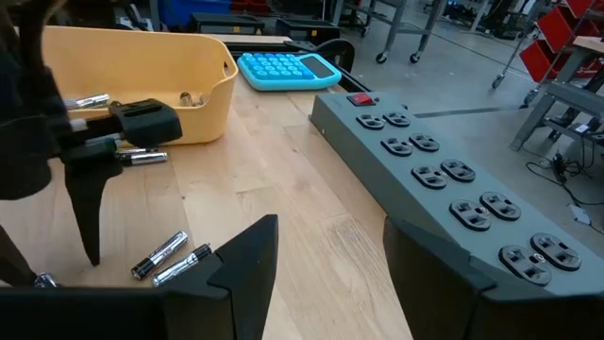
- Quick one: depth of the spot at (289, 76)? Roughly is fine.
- Measured from the camera, the spot at (289, 76) is 46 cm away.
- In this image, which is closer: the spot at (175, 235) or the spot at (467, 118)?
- When the spot at (175, 235) and the spot at (467, 118) are compared by distance to the camera, the closer is the spot at (175, 235).
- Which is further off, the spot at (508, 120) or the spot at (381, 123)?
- Between the spot at (508, 120) and the spot at (381, 123), the more distant from the lens is the spot at (508, 120).
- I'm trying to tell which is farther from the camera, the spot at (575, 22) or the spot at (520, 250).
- When the spot at (575, 22) and the spot at (520, 250) are compared by camera distance, the farther is the spot at (575, 22).
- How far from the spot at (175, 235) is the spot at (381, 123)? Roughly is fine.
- The straight-line distance between the spot at (381, 123) and the spot at (175, 235) is 24 cm.
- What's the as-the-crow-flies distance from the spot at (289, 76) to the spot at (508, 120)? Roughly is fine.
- The spot at (289, 76) and the spot at (508, 120) sit about 275 cm from each other.
